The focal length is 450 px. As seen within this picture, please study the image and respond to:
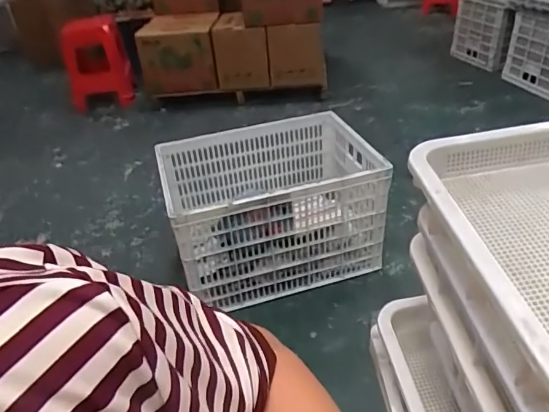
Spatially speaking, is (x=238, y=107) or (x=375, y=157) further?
(x=238, y=107)

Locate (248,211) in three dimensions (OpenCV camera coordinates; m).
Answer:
(-0.073, 0.014, 1.257)

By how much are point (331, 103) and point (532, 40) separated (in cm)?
109.5

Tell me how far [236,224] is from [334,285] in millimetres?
463

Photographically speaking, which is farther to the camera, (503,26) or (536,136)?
(503,26)

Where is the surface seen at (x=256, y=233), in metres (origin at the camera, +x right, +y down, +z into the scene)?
(-0.054, 0.080, 1.324)

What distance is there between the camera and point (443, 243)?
516 mm

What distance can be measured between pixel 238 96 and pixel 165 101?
0.438 meters

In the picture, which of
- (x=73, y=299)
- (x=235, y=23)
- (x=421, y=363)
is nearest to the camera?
(x=73, y=299)

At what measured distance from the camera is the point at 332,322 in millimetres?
1424

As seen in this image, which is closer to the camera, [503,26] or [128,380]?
[128,380]

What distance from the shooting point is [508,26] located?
8.075 feet

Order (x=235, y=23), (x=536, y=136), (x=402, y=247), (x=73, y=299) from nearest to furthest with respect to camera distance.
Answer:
(x=73, y=299) < (x=536, y=136) < (x=402, y=247) < (x=235, y=23)

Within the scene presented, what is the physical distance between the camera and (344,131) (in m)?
1.555

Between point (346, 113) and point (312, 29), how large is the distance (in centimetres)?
53.1

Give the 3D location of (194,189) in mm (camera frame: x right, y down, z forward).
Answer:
(-290, -61, 1646)

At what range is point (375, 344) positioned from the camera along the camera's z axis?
75.7 cm

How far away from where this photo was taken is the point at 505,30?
2477mm

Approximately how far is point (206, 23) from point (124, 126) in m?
0.841

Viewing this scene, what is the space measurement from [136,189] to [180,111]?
597 mm

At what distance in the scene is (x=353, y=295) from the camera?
1535 mm

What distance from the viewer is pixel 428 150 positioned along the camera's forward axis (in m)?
0.568

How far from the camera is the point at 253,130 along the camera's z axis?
1.588 meters
